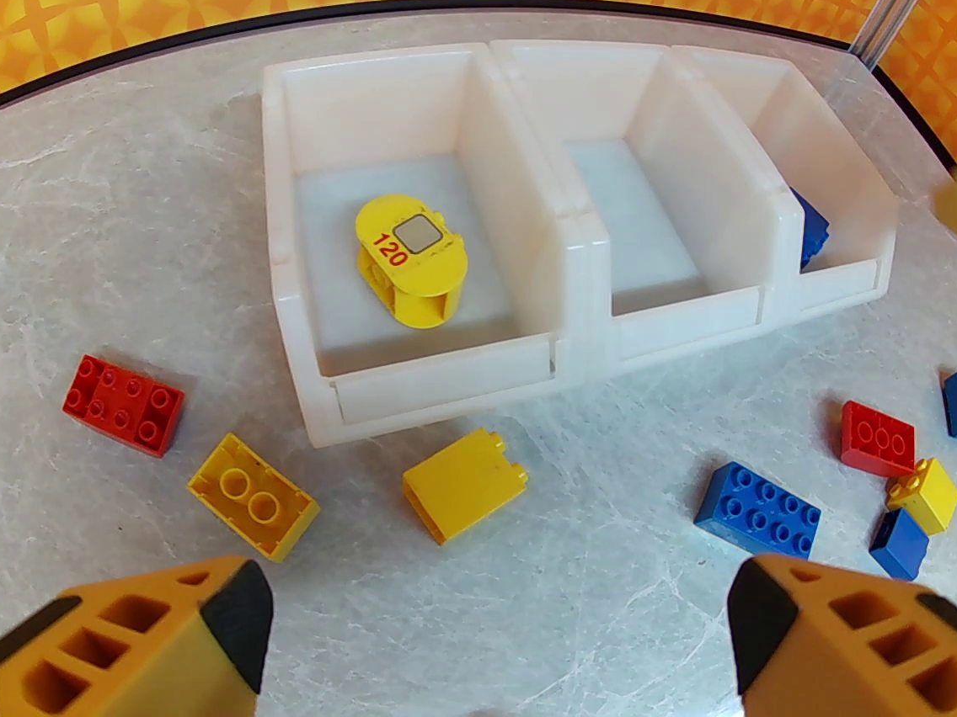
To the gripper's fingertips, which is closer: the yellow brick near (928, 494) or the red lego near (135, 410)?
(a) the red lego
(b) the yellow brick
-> (a)
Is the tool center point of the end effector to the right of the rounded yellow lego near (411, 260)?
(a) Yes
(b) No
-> (a)
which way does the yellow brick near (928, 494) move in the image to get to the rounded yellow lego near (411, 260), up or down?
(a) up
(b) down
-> (a)
